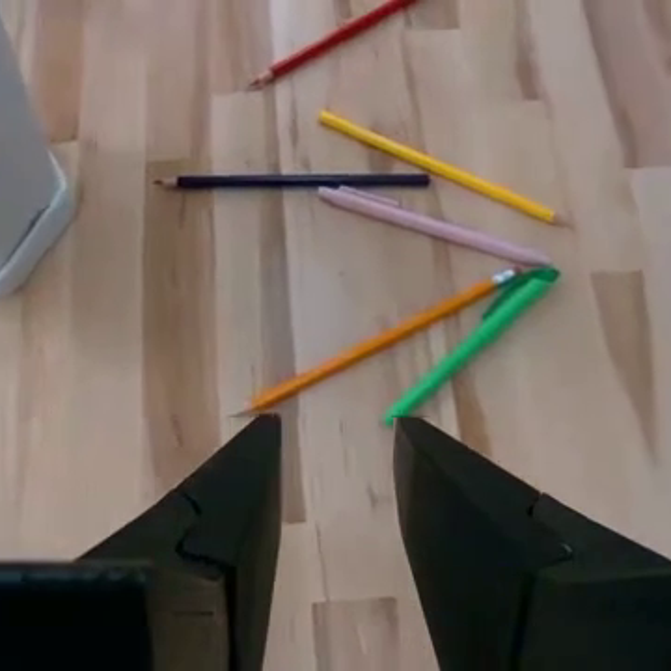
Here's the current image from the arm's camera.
An instruction says 'move ___ from the dark pencil at <191, 179> to reach the orange pencil at <485, 287>' in the camera's view. Which word would make it wrong, left or right?
A: left
B: right
-> A
If the gripper visits the dark pencil at <191, 179> and then comes home, is the homeward part of the trip rightward as seen from the wrist camera?
A: yes
B: no
-> A
From the camera's viewpoint, on which side of the pale pink pen at <373, 205> is the green pen at <532, 286> located: right or left?
A: left
B: right
-> B
If a cloth is pulled across the picture starting from the right edge, which gets covered first: the orange pencil at <485, 287> or the pale pink pen at <373, 205>?
A: the orange pencil
B: the pale pink pen
-> A
If this photo were rotated 180 degrees, which side would the green pen at <532, 286> be on, right or left?
A: left
B: right
-> A
